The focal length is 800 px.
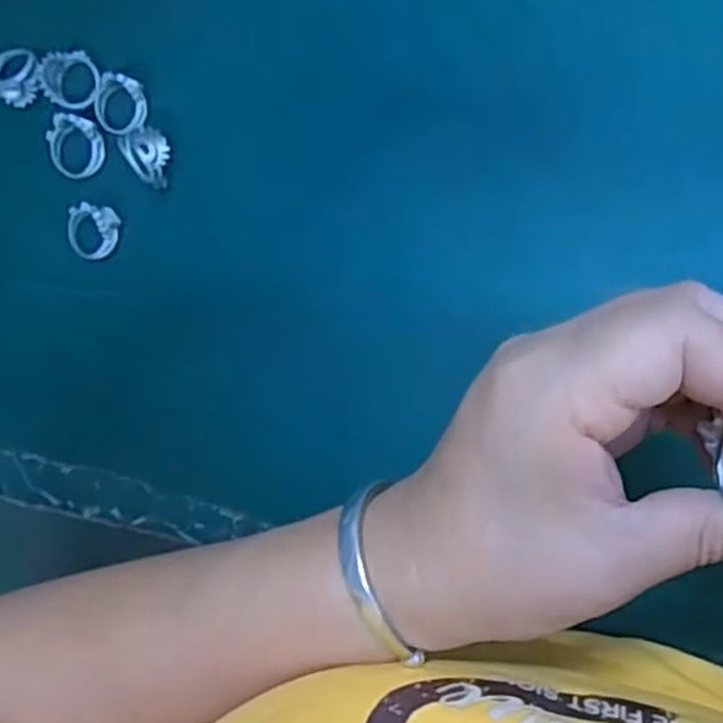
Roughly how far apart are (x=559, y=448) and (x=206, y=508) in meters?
0.19

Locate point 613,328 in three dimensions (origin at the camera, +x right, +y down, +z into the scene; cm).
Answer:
(5.7, -0.7, 17.4)

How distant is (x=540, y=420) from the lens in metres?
0.18

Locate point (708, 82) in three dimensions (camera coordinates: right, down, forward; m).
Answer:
(0.121, -0.096, 0.270)

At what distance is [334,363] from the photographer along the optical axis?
310 mm

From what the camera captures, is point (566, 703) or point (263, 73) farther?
point (263, 73)

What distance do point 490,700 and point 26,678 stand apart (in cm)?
13.1

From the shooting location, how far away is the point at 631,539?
18.3cm

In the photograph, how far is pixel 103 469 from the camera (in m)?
0.34

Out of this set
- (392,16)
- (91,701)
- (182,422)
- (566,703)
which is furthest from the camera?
(182,422)

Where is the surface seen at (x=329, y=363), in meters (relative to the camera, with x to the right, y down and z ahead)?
(-0.011, 0.002, 0.311)

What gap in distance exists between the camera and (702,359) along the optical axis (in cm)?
16.8

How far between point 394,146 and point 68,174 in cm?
13.3

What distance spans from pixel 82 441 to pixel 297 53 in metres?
0.18

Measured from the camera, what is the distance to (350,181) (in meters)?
0.31

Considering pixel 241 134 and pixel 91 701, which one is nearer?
pixel 91 701

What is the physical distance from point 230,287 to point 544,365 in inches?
6.83

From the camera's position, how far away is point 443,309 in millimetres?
297

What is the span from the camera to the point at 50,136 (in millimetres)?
340

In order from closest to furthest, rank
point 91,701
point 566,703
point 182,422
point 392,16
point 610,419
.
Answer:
point 610,419 → point 566,703 → point 91,701 → point 392,16 → point 182,422

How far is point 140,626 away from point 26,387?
0.520 feet

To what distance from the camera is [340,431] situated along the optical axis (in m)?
0.31

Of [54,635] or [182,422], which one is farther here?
[182,422]
